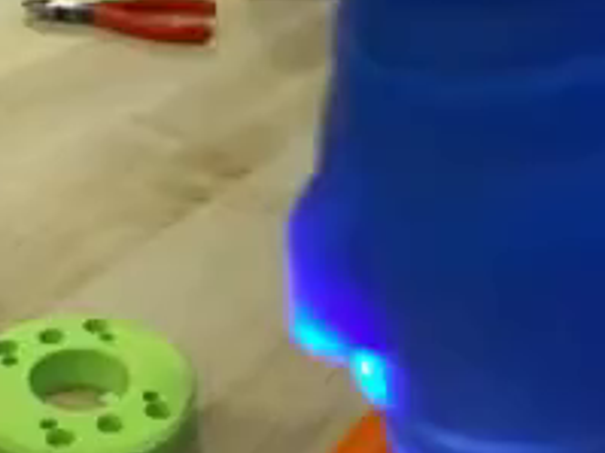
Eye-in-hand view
From the viewpoint of this photo, the surface at x=220, y=317 is 19.2 inches away.
The distance from the camera to the surface at x=329, y=208 comes out to 4.2 inches.
The surface at x=557, y=375 lies at a distance from the surface at x=7, y=256 of about 17.2 inches.
